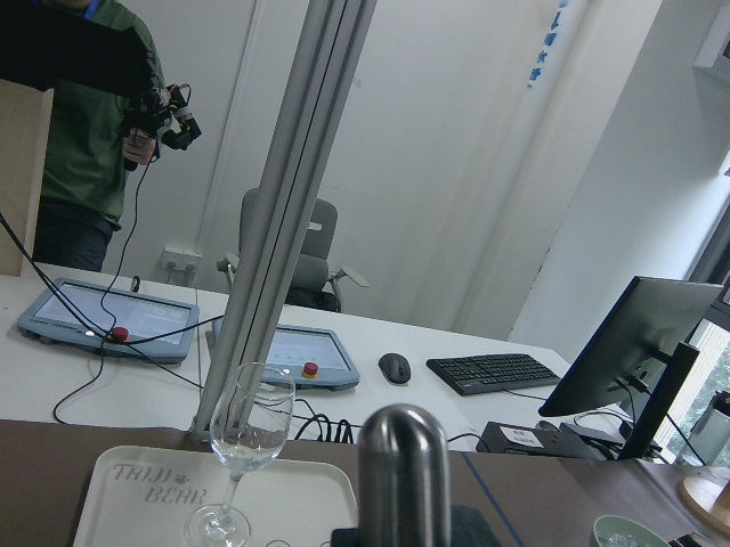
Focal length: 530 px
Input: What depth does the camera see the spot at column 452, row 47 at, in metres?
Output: 2.57 m.
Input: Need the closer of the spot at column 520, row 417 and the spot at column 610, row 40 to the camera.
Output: The spot at column 520, row 417.
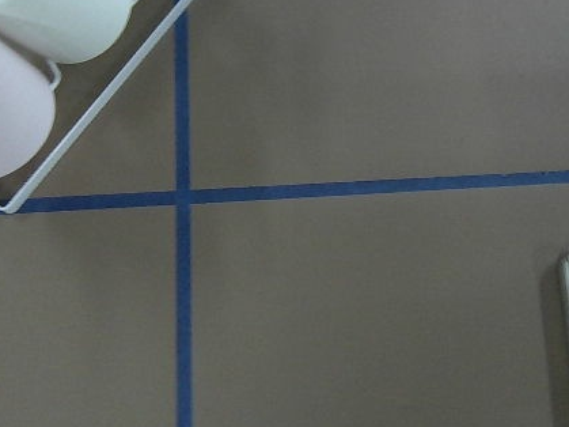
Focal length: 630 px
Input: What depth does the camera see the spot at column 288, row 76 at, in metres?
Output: 0.47 m.
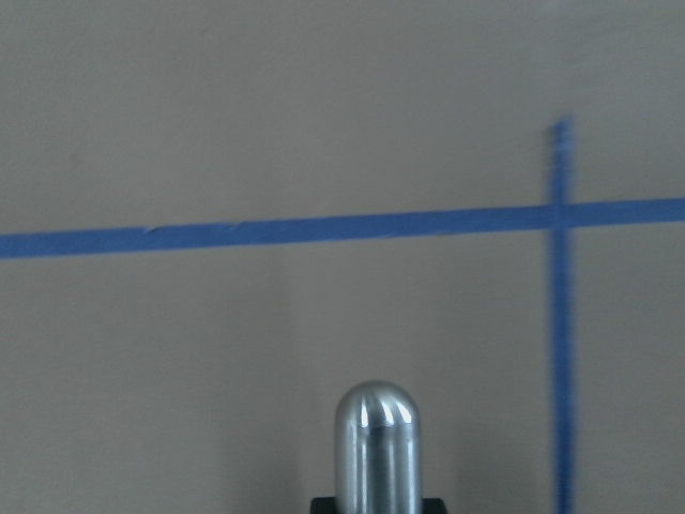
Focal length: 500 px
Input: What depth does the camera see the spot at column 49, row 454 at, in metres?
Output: 0.20 m.
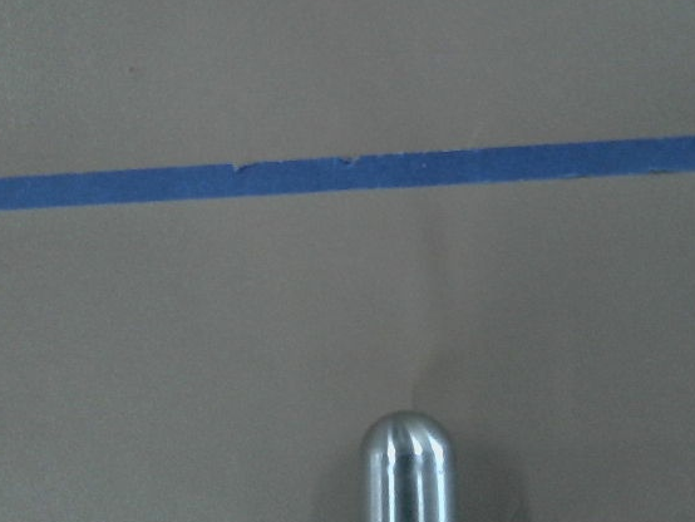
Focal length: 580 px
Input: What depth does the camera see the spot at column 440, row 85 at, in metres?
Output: 0.17 m.
